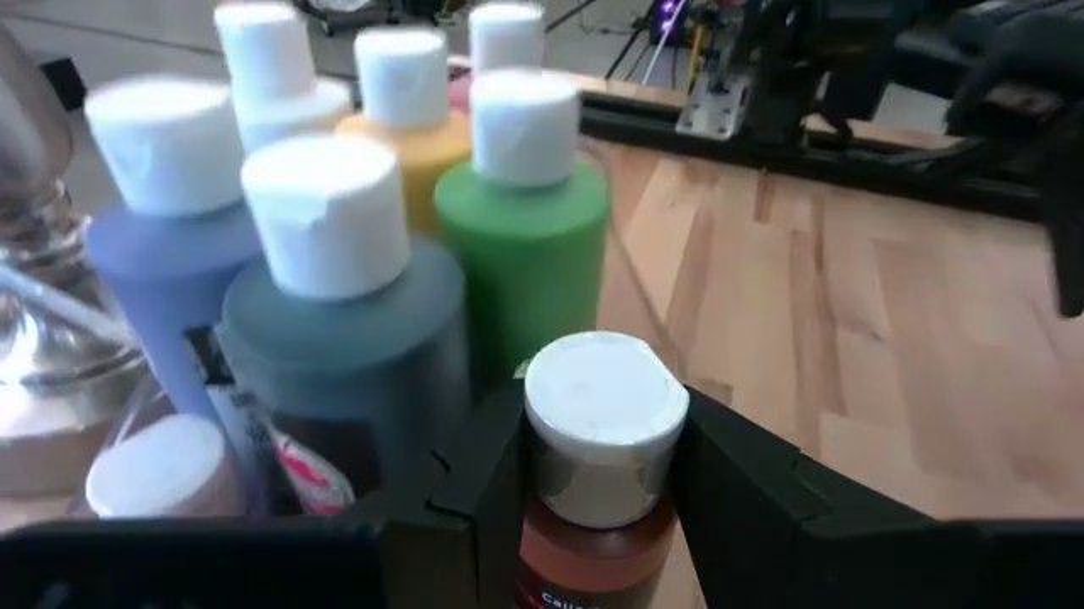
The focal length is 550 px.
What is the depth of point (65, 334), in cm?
22.1
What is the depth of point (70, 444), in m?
0.212
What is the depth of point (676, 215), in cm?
42.2
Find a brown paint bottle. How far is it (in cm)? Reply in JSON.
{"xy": [607, 398], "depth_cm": 9.1}
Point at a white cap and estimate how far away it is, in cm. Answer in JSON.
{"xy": [322, 180], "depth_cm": 9.4}
